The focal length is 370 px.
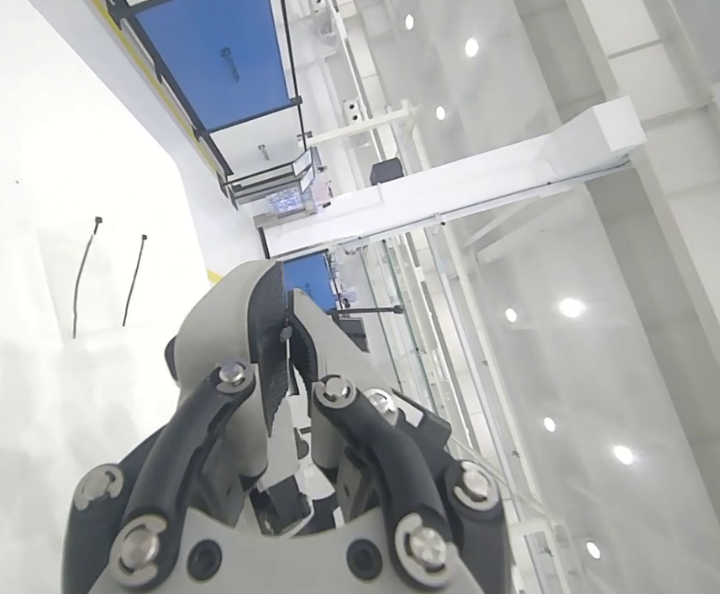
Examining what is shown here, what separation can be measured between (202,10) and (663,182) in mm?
3074

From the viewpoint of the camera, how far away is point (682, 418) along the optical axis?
3439mm

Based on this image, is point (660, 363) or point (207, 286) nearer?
point (207, 286)

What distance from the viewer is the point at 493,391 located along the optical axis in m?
4.904

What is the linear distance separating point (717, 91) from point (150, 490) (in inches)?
150.68

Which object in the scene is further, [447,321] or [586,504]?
[447,321]

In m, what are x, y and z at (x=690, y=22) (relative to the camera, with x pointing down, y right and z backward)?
(-1.795, 2.036, -2.834)

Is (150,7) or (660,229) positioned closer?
(150,7)

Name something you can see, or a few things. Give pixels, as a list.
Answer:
- zip tie (286, 333)

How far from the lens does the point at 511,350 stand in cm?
470.4

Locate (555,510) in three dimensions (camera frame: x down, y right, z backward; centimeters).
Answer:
(219.0, 190.5, -467.7)

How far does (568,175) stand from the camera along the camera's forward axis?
3.261m

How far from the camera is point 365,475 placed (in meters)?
0.081

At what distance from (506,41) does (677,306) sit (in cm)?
255.6

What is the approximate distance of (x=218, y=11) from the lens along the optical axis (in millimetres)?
1577

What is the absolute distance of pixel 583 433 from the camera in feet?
13.700

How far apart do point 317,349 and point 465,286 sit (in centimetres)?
474.0

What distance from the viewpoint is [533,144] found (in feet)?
11.002
